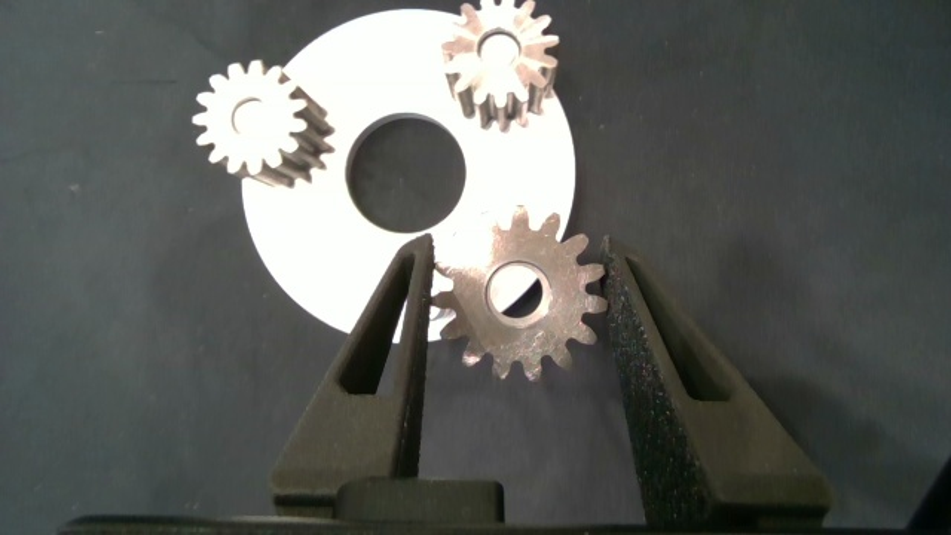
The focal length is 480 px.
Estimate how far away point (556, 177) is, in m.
0.20
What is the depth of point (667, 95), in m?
0.20
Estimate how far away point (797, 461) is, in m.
0.07
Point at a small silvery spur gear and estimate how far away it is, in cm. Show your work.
Pixel: (262, 119)
Opposite edges: (226, 166), (300, 89)
Apparent size = sqrt((300 - 226)^2 + (166 - 89)^2) = 107 px
True size ≈ 4.0 cm
Distance = focal length * true size / apparent size = 480 * 4.0 / 107 = 17.9 cm
